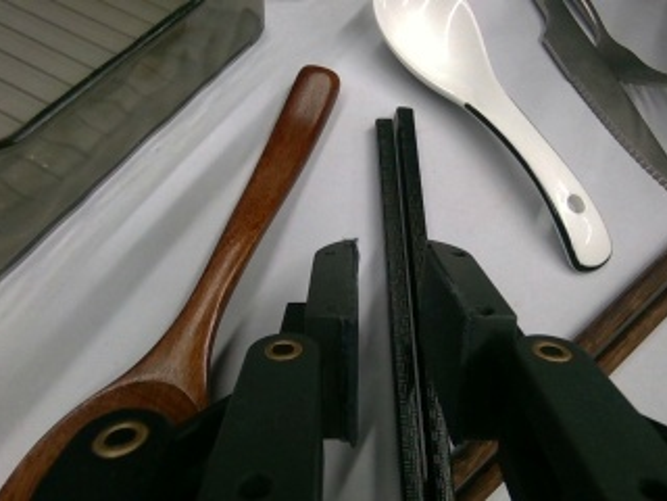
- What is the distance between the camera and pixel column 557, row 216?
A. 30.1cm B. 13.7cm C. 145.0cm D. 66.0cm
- B
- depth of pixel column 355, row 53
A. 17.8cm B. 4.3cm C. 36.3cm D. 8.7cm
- A
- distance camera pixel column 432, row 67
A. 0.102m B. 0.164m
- B
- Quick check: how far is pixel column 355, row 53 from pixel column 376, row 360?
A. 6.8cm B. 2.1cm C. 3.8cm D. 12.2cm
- D
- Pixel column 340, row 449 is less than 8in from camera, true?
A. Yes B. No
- A
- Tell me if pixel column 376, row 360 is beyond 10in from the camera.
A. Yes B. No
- B
